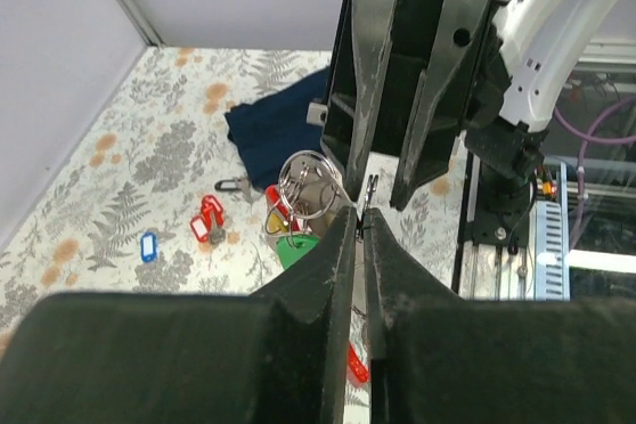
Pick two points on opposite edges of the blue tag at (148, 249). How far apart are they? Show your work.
Physical span ≈ 4.6 cm
Edge pixels: (148, 231), (148, 261)
Apparent span = 261 − 231 = 30 px
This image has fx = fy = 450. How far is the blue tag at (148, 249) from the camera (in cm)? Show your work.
Distance from the camera = focal length × physical span ÷ apparent span = 450 × 4.6 ÷ 30 = 69.0 cm
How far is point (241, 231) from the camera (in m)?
0.653
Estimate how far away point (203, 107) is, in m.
0.822
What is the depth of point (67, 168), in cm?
79.0
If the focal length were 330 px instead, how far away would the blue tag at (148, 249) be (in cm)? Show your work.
Distance from the camera = focal length × physical span ÷ apparent span = 330 × 4.6 ÷ 30 = 50.6 cm
